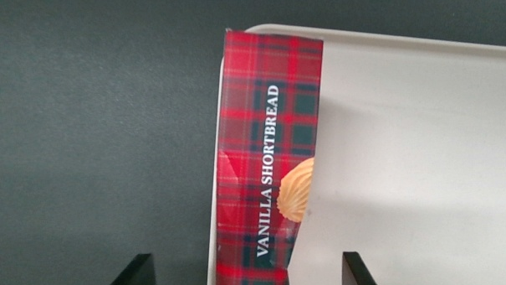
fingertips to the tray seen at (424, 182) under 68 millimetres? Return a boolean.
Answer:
false
